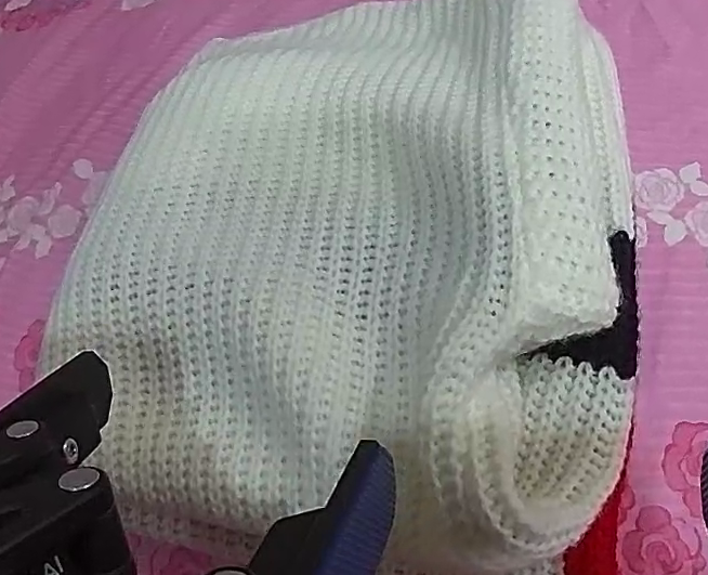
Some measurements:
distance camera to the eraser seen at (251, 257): not found
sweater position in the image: (351, 277)
